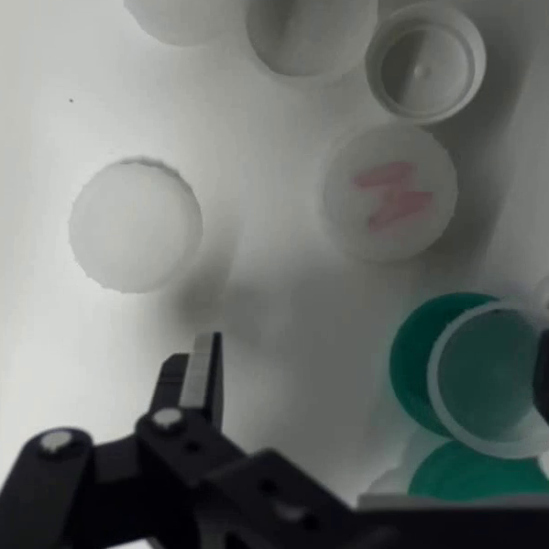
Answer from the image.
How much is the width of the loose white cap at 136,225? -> 4.0 centimetres
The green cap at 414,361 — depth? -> 17.8 centimetres
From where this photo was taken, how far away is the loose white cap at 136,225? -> 18.8 centimetres
